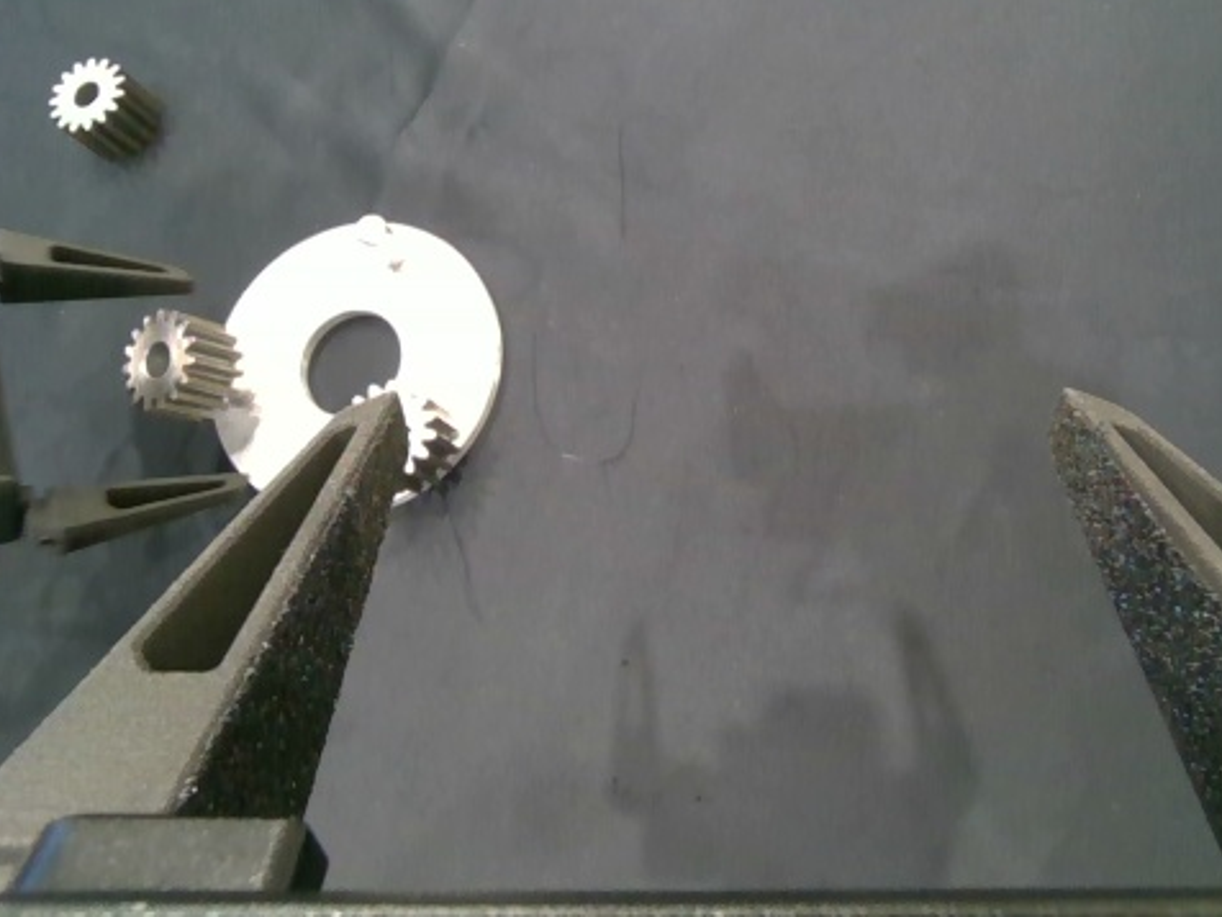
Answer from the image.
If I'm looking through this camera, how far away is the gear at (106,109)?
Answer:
41.9 cm.
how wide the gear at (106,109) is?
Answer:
5.5 cm.
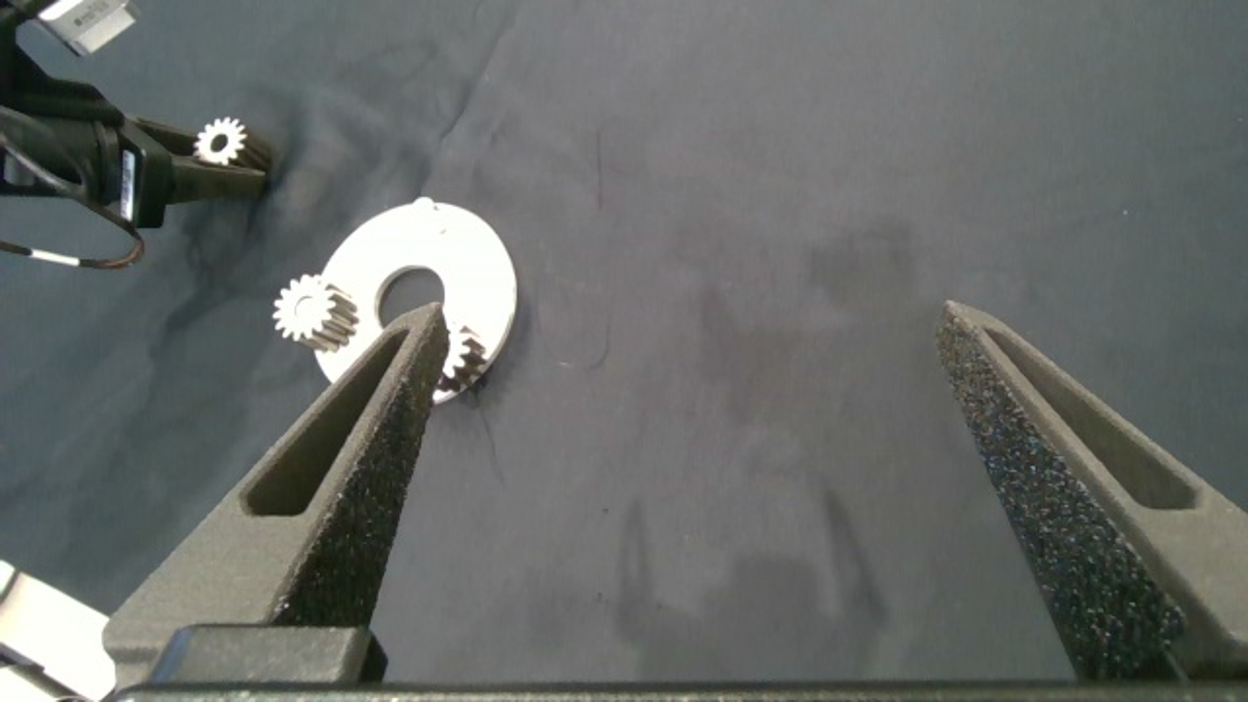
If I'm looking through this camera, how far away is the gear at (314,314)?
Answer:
38.3 cm.
